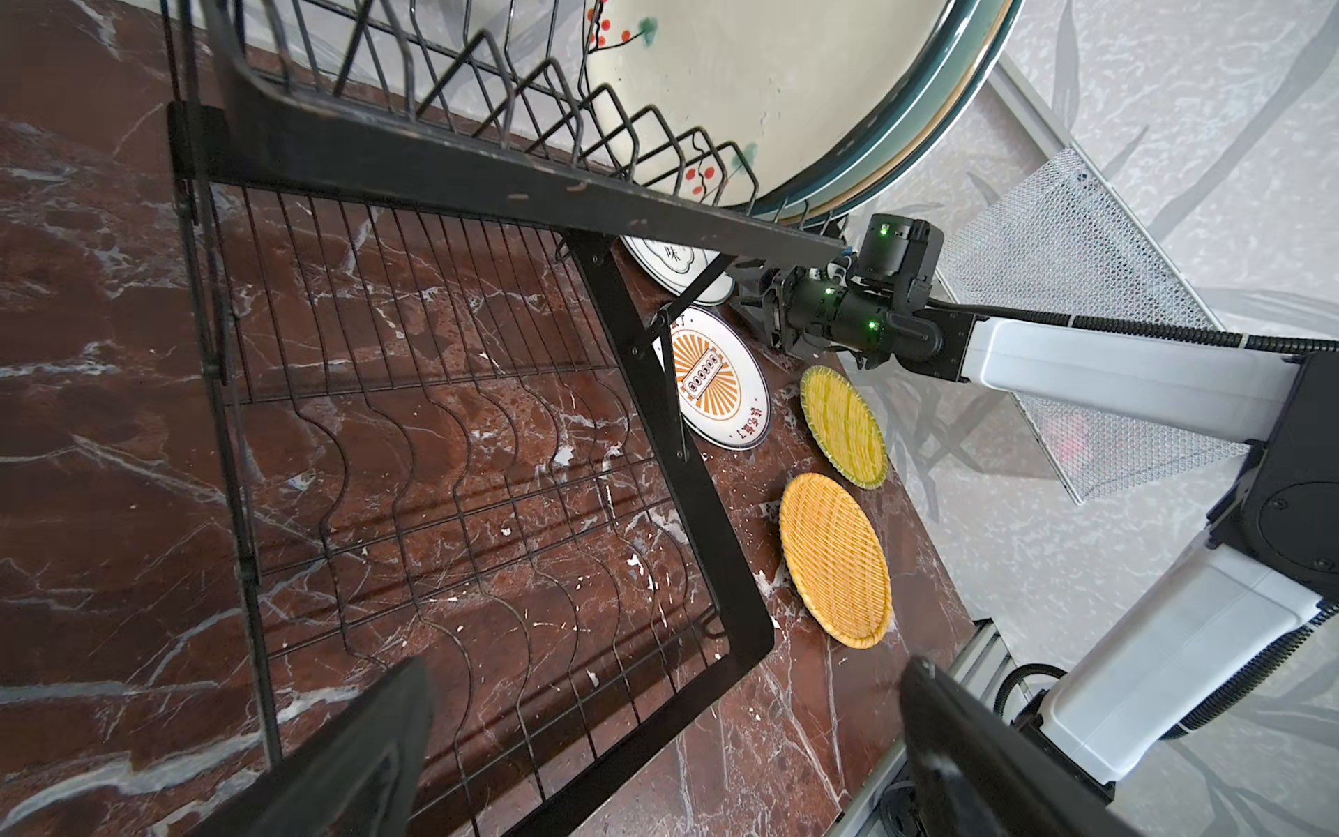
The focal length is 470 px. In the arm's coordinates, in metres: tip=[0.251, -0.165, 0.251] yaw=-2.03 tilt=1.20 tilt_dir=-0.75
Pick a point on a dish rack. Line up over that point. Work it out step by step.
Dish rack: pixel (476, 507)
Spot straight below the gripper: (408, 746)
Gap right in the image ≈ 0.005 m
Gap up in the image ≈ 0.132 m
Image right, in the arm's axes = (cos(yaw), sin(yaw)) = (cos(-2.03), sin(-2.03)) = (-0.443, -0.896)
Image up, in the arm's axes = (-sin(yaw), cos(yaw)) = (0.896, -0.443)
Move = gap right · image right + gap up · image up = 0.005 · (-0.443, -0.896) + 0.132 · (0.896, -0.443) = (0.116, -0.063) m
Target = tip + move = (0.251, -0.165) + (0.116, -0.063) = (0.367, -0.228) m
Length of the move = √(0.116² + (-0.063)²) = 0.132 m
Lined up before the move (within 0.02 m)? 0.132 ≥ 0.02, so no
